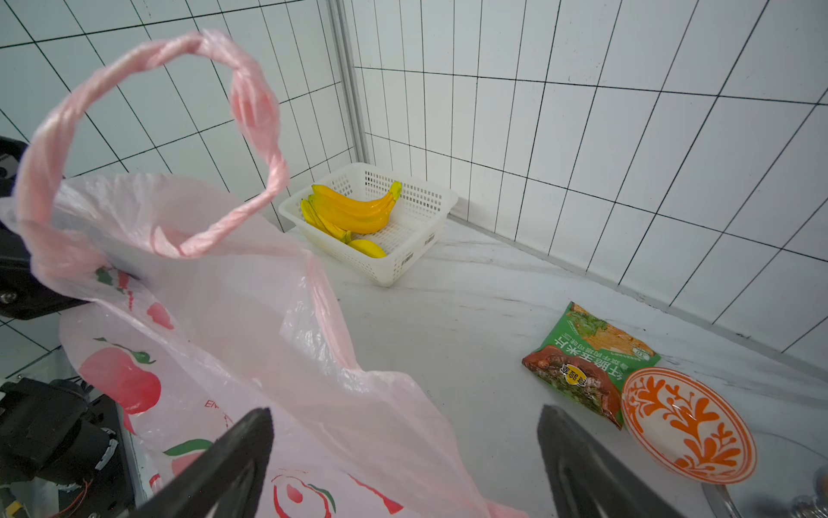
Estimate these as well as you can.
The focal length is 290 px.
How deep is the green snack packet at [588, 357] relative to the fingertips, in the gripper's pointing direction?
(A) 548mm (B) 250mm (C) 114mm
B
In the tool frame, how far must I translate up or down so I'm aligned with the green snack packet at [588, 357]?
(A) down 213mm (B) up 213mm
A
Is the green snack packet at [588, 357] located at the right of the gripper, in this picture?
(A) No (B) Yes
B
